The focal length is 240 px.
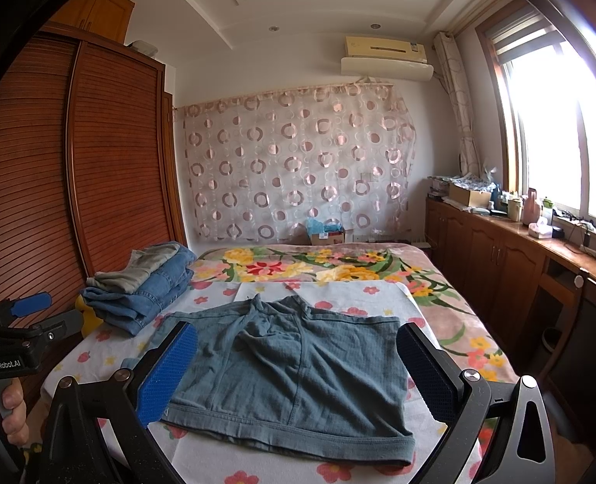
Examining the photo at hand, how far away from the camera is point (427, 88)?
178.0cm

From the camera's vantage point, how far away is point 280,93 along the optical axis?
76.84 inches

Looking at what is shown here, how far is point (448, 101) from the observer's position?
1780 millimetres

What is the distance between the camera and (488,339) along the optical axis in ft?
1.706

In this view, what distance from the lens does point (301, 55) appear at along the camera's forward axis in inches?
72.49

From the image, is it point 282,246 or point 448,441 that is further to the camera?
point 282,246

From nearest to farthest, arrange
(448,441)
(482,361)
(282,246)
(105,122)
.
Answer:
1. (448,441)
2. (482,361)
3. (105,122)
4. (282,246)

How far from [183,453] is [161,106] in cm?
159.9

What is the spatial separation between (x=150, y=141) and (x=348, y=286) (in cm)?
131.0

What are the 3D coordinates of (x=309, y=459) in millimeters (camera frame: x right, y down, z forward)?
(10, 180, 147)

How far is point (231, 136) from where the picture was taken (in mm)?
2081

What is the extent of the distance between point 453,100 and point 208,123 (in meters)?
2.245

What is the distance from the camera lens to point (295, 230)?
7.411ft

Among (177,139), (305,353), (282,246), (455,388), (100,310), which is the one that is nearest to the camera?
(455,388)

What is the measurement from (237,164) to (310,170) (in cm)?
66.5

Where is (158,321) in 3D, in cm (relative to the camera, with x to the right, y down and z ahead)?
(-24.3, 13.4, 36.5)

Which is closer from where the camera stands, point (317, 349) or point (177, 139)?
point (317, 349)

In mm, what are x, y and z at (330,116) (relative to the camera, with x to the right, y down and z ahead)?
(287, -1110, 1971)

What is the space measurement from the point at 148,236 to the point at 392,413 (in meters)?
1.330

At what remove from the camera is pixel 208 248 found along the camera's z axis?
2383mm

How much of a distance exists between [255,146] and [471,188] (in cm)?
180.0

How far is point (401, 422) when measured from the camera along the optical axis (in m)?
0.166

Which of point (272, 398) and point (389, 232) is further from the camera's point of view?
point (389, 232)
